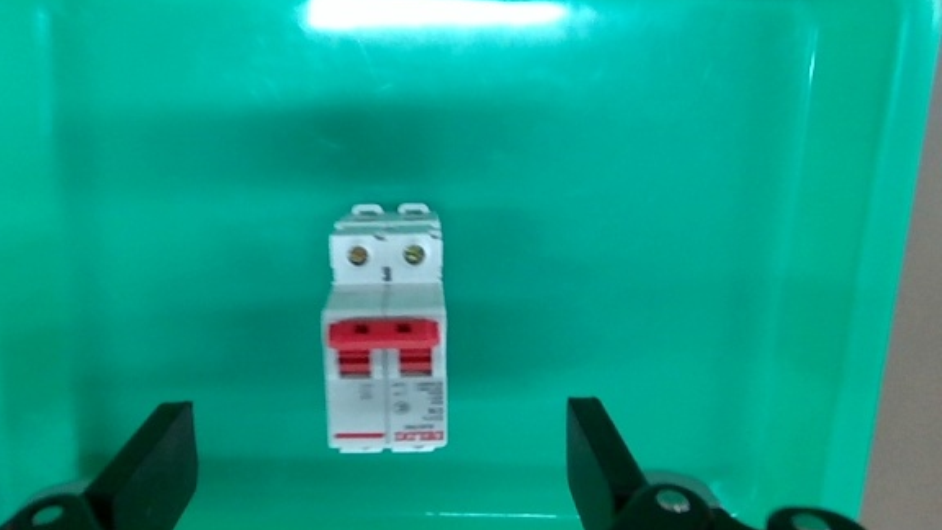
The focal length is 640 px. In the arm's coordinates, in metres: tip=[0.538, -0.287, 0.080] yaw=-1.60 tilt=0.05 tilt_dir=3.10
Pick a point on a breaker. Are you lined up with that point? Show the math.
Breaker: at (383, 318)
Spot straight below the gripper: (385, 371)
Offset right in the image ≈ 0.000 m
Offset up in the image ≈ 0.017 m
Image right, in the arm's axes = (cos(yaw), sin(yaw)) = (cos(-1.60), sin(-1.60)) = (-0.029, -1.000)
Image up, in the arm's axes = (-sin(yaw), cos(yaw)) = (1.000, -0.029)
Move = offset right × image right + offset up × image up = 0.000 × (-0.029, -1.000) + 0.017 × (1.000, -0.029) = (0.017, 0.000) m
Target = tip + move = (0.538, -0.287) + (0.017, 0.000) = (0.555, -0.287) m
Length of the move = √(0.017² + 0.000²) = 0.017 m
Lined up (within 0.02 m)? 0.017 < 0.02, so yes
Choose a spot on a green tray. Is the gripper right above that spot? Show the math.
Green tray: at (653, 108)
Spot straight below the gripper: (385, 371)
Offset right in the image ≈ 0.098 m
Offset up in the image ≈ 0.072 m
Image right, in the arm's axes = (cos(yaw), sin(yaw)) = (cos(-1.60), sin(-1.60)) = (-0.029, -1.000)
Image up, in the arm's axes = (-sin(yaw), cos(yaw)) = (1.000, -0.029)
Move = offset right × image right + offset up × image up = 0.098 × (-0.029, -1.000) + 0.072 × (1.000, -0.029) = (0.069, -0.100) m
Target = tip + move = (0.538, -0.287) + (0.069, -0.100) = (0.607, -0.387) m
Length of the move = √(0.069² + (-0.100)²) = 0.121 m
Lined up (within 0.02 m)? 0.121 ≥ 0.02, so no
